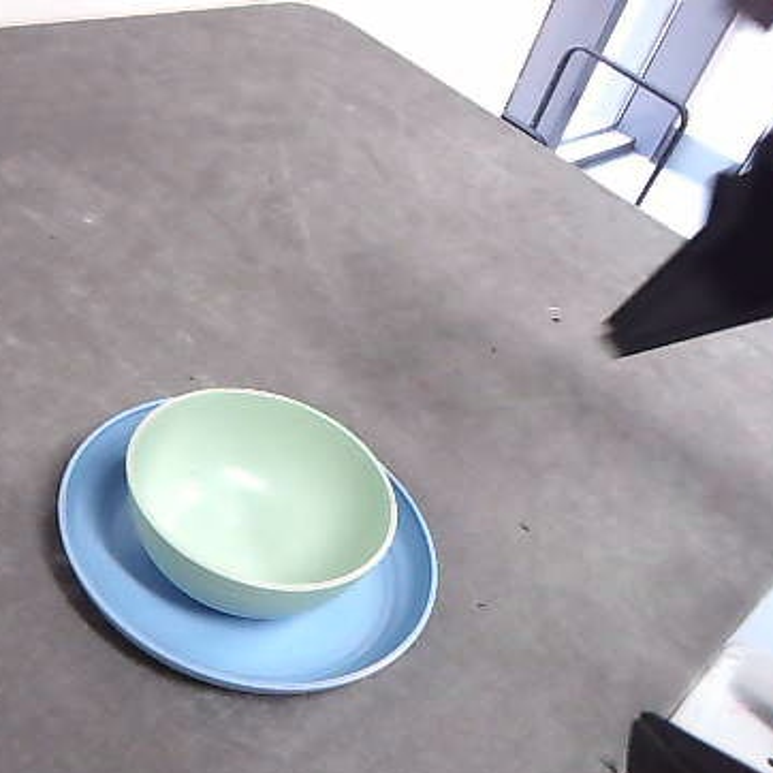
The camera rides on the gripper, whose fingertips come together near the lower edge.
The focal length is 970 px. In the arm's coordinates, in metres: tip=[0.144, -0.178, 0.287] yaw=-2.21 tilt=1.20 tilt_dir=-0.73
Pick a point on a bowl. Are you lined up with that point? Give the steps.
Bowl: pixel (259, 498)
Spot straight below the gripper: below the picture
Error right in the picture ~ 0.049 m
Error up in the picture ~ 0.336 m
Picture right, in the arm's axes = (cos(yaw), sin(yaw)) = (cos(-2.21), sin(-2.21)) = (-0.597, -0.803)
Picture up, in the arm's axes = (-sin(yaw), cos(yaw)) = (0.803, -0.597)
Move = error right * picture right + error up * picture up = 0.049 * (-0.597, -0.803) + 0.336 * (0.803, -0.597) = (0.241, -0.240) m
Target = tip + move = (0.144, -0.178) + (0.241, -0.240) = (0.385, -0.418) m
Distance to move = sqrt(0.241**2 + (-0.240)**2) = 0.340 m
Lined up (within 0.02 m)? 0.340 >= 0.02, so no
